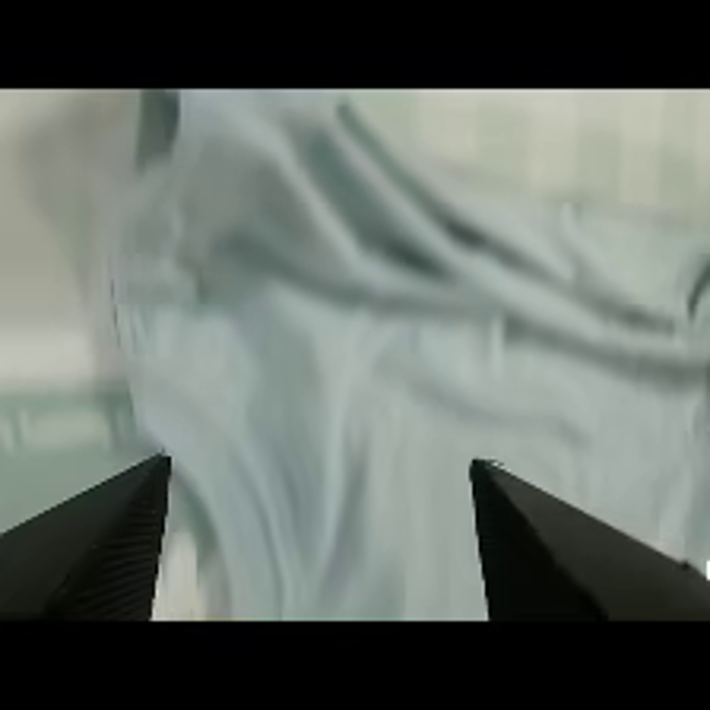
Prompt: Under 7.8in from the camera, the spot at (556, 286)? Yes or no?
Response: No

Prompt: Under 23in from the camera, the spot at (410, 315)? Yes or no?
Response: Yes

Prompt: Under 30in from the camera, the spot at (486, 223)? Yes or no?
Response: Yes

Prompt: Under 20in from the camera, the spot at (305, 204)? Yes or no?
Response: Yes

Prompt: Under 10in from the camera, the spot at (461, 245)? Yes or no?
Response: No

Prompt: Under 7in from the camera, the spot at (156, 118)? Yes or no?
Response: No

